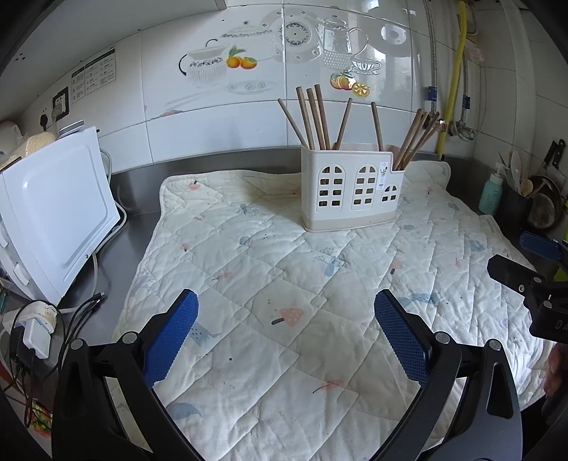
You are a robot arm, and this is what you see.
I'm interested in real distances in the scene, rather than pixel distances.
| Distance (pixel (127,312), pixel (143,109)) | 43 cm |
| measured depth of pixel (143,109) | 37 cm |
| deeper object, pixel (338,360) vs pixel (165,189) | pixel (165,189) |
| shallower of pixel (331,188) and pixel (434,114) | pixel (331,188) |
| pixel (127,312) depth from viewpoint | 22 cm |
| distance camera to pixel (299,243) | 35 cm |
